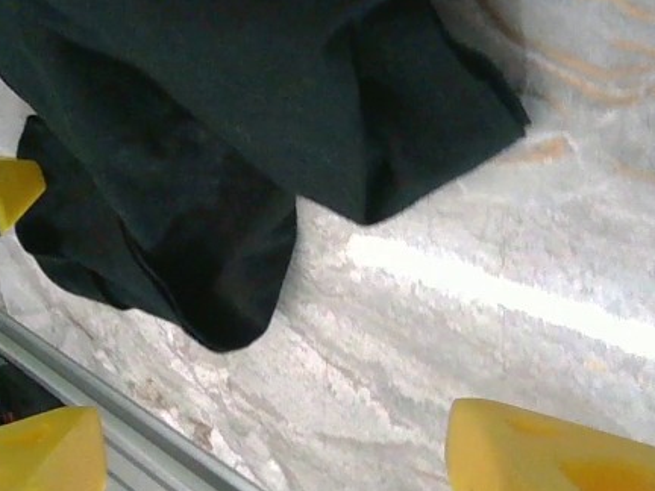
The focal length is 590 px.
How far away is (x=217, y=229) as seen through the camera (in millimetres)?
232

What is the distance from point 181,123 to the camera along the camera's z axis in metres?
0.221

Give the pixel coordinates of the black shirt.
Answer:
(206,38)

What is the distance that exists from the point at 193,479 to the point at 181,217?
0.184m

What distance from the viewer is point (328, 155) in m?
0.184

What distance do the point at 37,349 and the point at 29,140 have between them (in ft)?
0.617

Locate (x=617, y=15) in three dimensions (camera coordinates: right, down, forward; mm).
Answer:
(72, -58, 151)

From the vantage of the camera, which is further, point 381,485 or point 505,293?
point 381,485

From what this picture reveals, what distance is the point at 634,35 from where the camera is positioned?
5.94 inches

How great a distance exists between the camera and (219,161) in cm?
22.2

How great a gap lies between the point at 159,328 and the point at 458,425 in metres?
0.247

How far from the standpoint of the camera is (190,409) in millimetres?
320

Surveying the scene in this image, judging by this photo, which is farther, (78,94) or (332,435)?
(332,435)

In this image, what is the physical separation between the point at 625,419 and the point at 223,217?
0.149m

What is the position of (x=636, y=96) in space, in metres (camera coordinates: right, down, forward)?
(0.078, -0.038, 0.156)

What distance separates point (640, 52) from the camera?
152mm

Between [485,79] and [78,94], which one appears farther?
[78,94]

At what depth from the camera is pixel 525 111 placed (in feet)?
0.553
